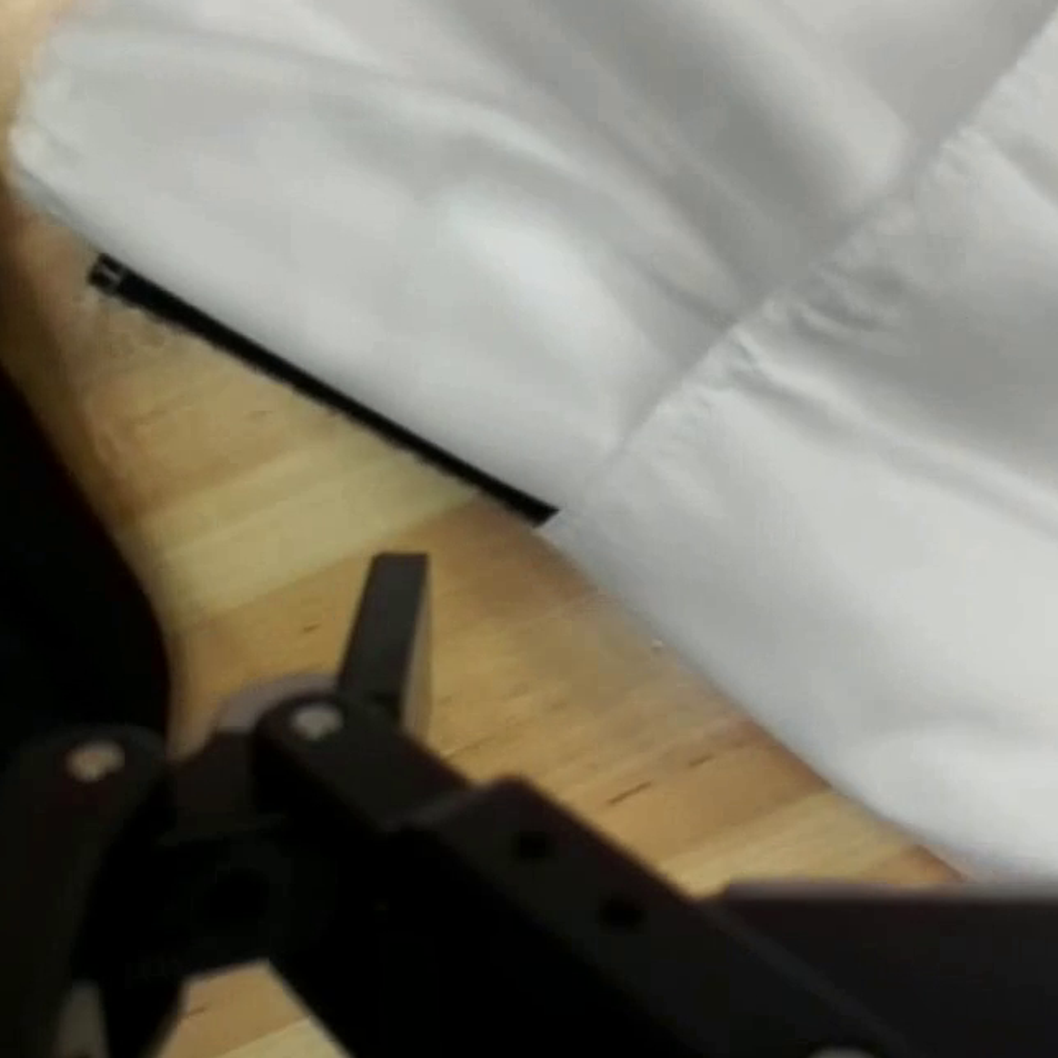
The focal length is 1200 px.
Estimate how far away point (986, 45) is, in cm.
22.6
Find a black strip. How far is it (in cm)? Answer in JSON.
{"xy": [110, 276], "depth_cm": 21.8}
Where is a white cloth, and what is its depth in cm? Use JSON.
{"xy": [907, 350], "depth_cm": 21.4}
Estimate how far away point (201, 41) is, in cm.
20.6
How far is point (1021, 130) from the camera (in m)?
0.196
